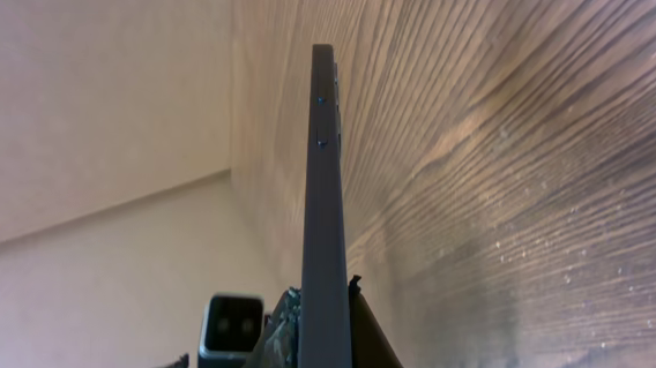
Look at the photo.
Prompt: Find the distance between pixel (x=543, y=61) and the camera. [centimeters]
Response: 18.9cm

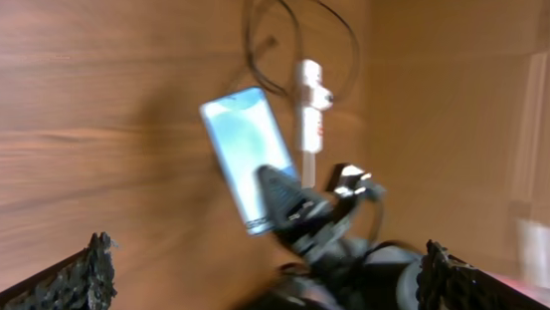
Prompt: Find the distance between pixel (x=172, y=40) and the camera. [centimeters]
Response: 46.0cm

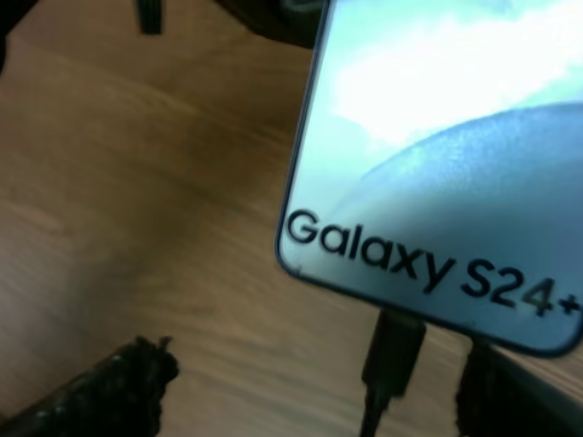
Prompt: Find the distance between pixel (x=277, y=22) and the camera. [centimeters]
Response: 12.3cm

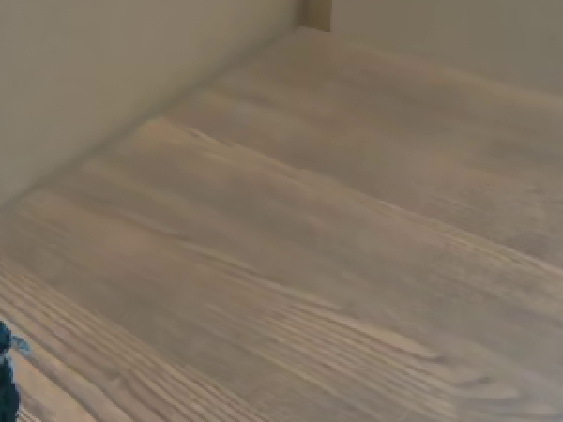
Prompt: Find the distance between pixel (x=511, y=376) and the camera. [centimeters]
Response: 49.6cm

